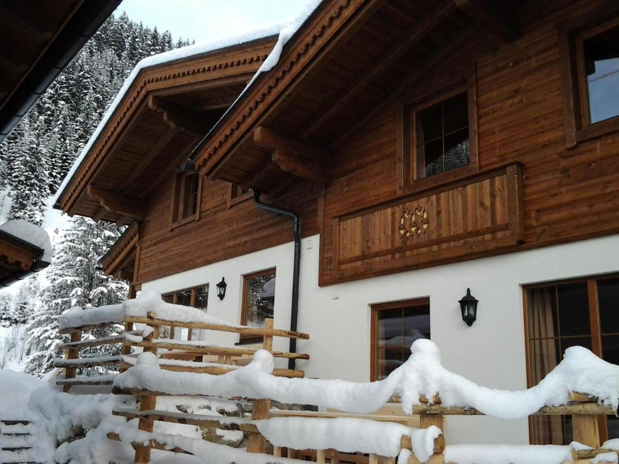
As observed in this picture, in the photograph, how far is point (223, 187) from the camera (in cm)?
1142

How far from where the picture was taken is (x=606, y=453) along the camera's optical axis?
2691 mm

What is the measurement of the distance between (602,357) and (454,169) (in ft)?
8.86

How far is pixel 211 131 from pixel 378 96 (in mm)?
2539

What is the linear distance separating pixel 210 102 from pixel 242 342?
4436 millimetres

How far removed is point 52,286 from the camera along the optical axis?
27438 mm

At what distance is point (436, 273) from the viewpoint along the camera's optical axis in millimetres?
6961

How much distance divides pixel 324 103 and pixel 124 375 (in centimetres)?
433

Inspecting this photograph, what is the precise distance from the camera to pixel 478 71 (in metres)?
7.12

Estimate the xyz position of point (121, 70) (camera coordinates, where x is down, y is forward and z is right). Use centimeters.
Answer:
(-1665, 6172, -1936)

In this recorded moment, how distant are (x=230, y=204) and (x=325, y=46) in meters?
4.46

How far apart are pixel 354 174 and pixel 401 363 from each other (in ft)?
8.95

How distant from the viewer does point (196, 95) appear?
427 inches

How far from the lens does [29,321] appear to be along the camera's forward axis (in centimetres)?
3359

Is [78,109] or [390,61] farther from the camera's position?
[78,109]

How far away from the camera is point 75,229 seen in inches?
1092

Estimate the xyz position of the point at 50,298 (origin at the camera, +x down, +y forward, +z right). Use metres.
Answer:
(3.08, 27.86, -12.05)

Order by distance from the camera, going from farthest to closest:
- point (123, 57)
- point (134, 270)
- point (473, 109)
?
1. point (123, 57)
2. point (134, 270)
3. point (473, 109)

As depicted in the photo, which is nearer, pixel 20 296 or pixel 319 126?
pixel 319 126

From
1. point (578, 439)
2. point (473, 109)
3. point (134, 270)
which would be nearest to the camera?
point (578, 439)

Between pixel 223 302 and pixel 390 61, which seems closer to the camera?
pixel 390 61

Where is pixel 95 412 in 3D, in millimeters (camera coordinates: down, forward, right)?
(2143, 7105, -2540)

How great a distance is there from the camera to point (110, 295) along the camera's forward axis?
87.4ft
